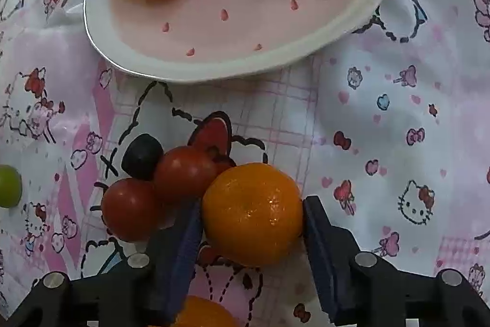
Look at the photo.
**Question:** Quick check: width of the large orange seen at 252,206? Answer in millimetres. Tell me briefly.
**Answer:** Around 38 mm across.

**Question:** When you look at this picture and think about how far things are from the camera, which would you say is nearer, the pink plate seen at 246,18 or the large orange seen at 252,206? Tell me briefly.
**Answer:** The large orange, by the look of it.

